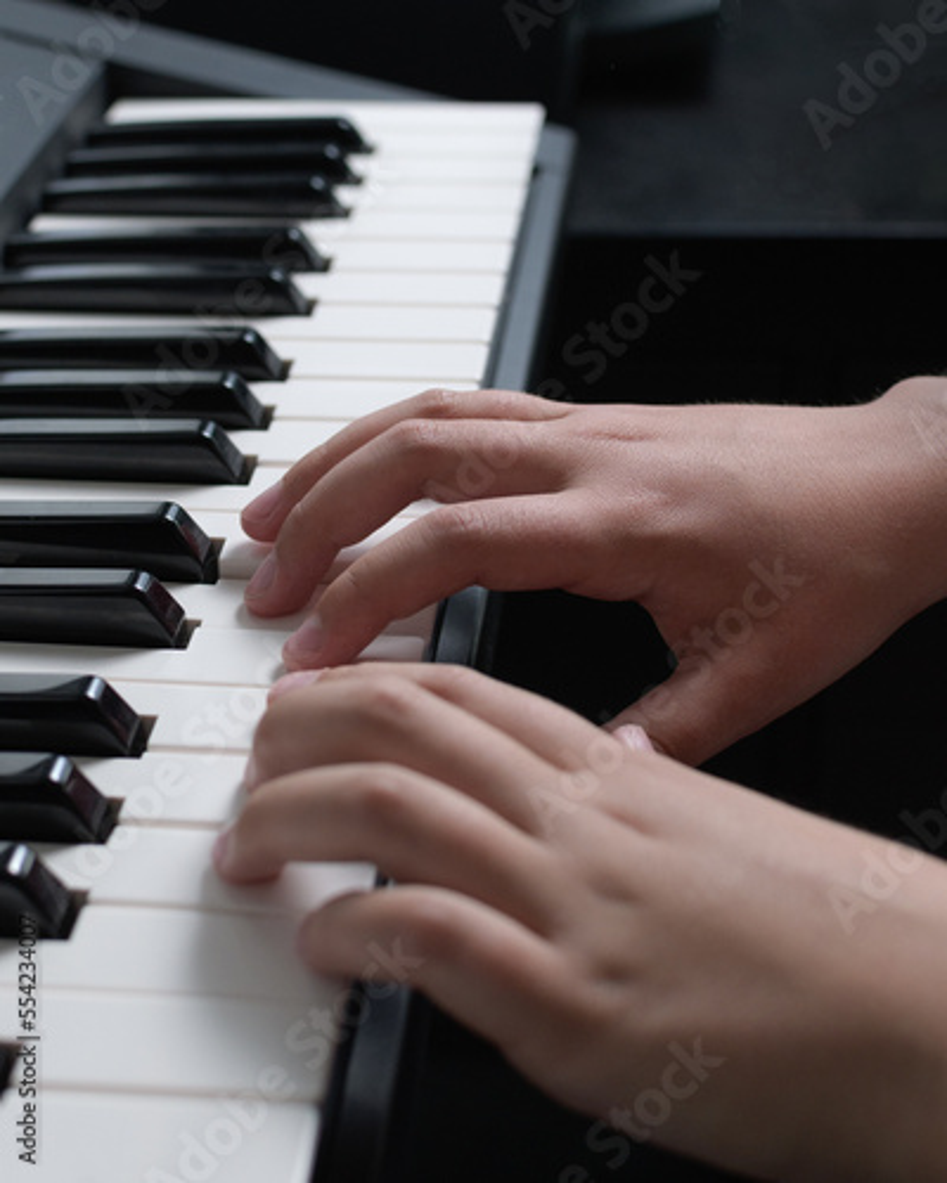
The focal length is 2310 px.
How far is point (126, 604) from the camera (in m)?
0.416
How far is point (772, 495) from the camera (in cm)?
44.2
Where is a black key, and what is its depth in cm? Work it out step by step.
Position in the image: (197, 195)
Opposite edges: (43, 195), (344, 207)
Span in the image = √((344 - 43)² + (207 - 195)²) = 301 px
Real span ≈ 7.2 cm
Distance from the camera = focal length · real span / span in the image = 2310 · 7.2 / 301 = 55.3 cm
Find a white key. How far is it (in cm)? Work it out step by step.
Position in the image: (190, 874)
Opposite edges: (46, 860), (368, 886)
Span in the image = √((368 - 46)² + (886 - 860)²) = 323 px
Real span ≈ 5.3 cm
Distance from the camera = focal length · real span / span in the image = 2310 · 5.3 / 323 = 37.9 cm
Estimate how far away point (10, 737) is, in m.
0.395
